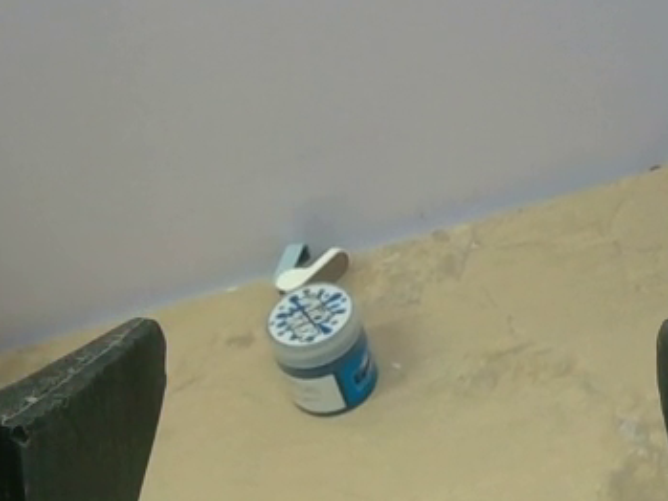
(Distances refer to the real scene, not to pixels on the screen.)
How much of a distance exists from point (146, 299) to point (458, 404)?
1.013ft

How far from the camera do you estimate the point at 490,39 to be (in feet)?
2.07

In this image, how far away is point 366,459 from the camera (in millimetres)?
549

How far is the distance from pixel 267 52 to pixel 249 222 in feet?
0.49

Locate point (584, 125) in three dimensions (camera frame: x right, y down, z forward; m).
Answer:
(0.211, -0.105, 0.683)

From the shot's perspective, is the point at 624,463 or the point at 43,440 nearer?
the point at 43,440

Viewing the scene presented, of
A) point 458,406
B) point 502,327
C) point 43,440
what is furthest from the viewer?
point 502,327

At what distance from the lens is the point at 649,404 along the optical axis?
1.706 feet

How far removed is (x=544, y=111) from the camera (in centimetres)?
67.2

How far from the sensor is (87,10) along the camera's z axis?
23.12 inches

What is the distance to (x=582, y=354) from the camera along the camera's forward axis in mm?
567

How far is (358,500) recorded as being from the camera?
526mm

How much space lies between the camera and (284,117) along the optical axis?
0.65 meters

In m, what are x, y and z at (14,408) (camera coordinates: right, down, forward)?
(-0.038, 0.019, 0.104)

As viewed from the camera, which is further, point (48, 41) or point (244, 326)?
point (244, 326)

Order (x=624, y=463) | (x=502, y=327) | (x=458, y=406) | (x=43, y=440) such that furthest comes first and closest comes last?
1. (x=502, y=327)
2. (x=458, y=406)
3. (x=624, y=463)
4. (x=43, y=440)

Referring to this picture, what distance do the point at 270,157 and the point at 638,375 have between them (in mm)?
325

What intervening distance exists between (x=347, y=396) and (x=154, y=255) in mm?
231

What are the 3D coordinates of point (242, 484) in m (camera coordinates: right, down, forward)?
(-0.060, 0.156, 0.560)

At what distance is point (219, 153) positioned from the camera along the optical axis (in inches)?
26.11

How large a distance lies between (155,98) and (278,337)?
0.679ft

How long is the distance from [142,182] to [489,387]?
1.028 feet

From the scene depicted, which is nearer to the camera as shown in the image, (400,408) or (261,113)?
(400,408)
